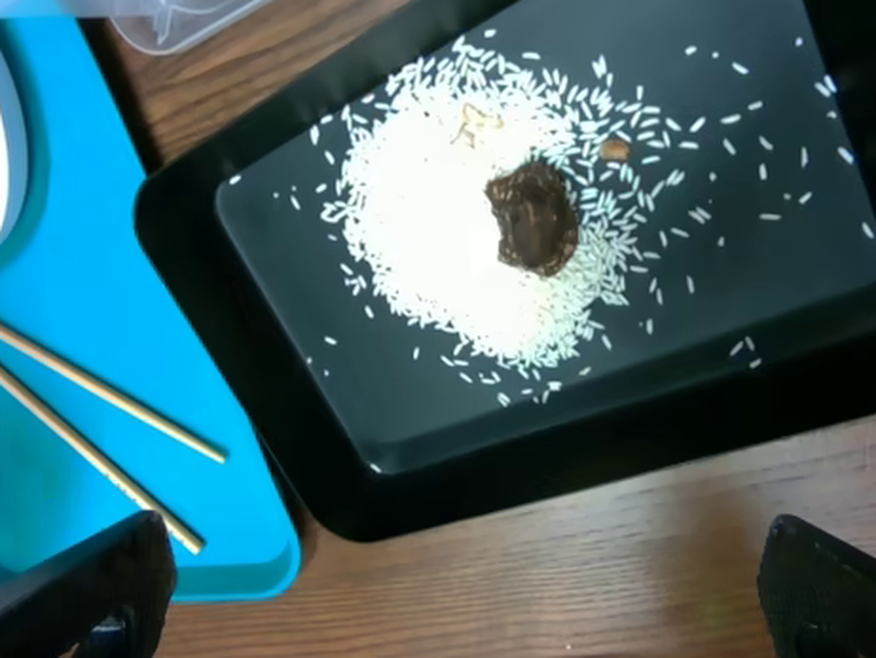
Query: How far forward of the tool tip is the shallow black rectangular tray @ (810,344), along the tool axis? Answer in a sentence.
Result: Along the tool axis, the shallow black rectangular tray @ (810,344) sits beyond the tool tip by 14.6 centimetres.
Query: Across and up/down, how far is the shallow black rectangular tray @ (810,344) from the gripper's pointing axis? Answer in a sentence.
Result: Aligning the claw with the shallow black rectangular tray @ (810,344) in the gripper's own frame takes 13.6 centimetres right and 3.7 centimetres down.
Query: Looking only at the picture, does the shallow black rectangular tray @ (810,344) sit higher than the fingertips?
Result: Yes.
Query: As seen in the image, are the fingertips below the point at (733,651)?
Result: No.
